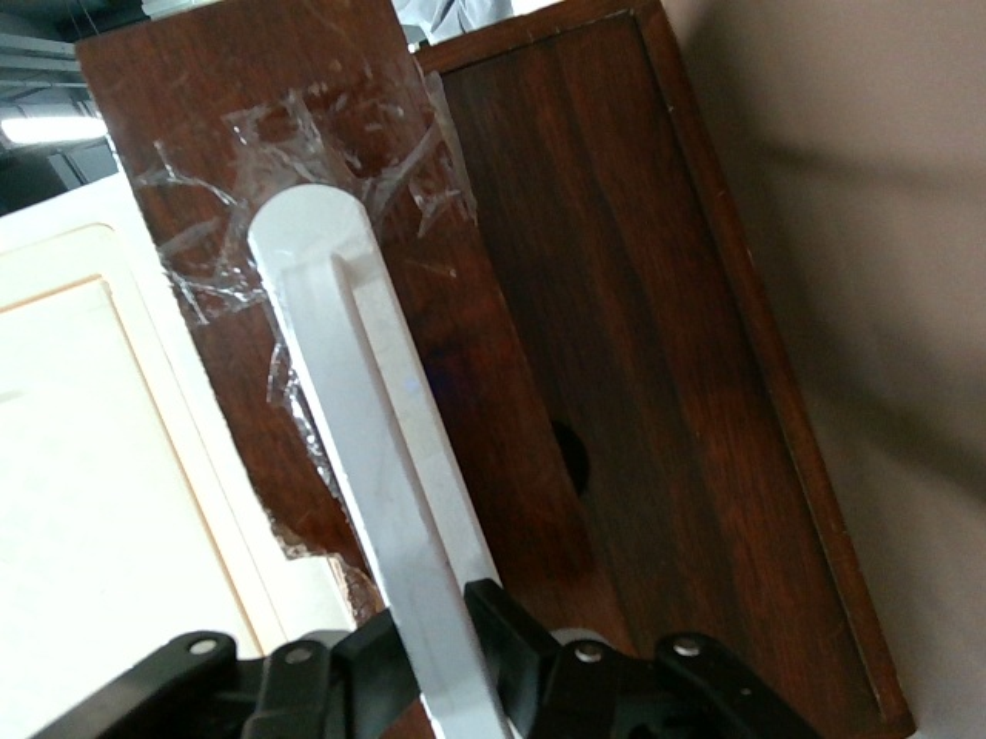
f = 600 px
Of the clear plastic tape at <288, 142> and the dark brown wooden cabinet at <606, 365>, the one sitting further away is the dark brown wooden cabinet.
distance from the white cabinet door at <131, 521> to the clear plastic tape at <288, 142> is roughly 17.7 cm
